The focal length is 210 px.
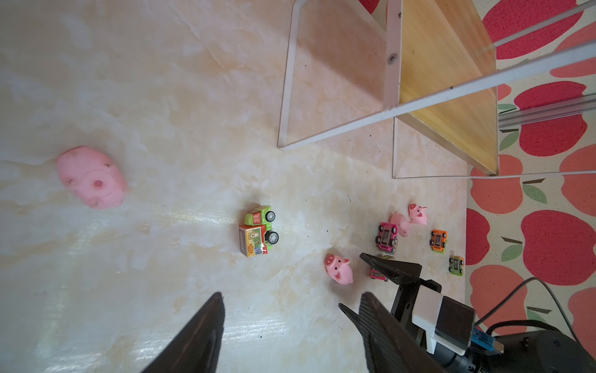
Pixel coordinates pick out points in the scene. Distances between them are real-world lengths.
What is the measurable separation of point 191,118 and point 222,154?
0.04 m

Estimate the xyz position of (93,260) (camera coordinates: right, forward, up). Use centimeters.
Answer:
(-16.5, 17.1, -6.0)

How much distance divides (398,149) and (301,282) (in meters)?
0.34

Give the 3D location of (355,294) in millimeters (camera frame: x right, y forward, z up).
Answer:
(105, 356, -179)

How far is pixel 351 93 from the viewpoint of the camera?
376 mm

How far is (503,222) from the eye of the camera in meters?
0.67

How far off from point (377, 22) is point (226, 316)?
554mm

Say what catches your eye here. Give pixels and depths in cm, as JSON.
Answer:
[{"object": "pink truck", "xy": [386, 237], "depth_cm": 38.8}, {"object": "orange truck", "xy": [437, 240], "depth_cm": 52.3}, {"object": "green-orange truck", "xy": [456, 265], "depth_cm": 58.3}]

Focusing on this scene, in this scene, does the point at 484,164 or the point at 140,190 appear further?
the point at 484,164

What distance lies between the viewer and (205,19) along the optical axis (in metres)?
0.23

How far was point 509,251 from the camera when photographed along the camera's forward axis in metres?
0.64

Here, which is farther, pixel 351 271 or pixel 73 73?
pixel 351 271

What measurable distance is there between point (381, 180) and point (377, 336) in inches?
14.77

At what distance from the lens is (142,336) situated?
18.7 cm

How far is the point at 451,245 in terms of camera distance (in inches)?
23.99

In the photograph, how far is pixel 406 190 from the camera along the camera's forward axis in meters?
0.47

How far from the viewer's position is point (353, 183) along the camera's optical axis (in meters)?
0.37
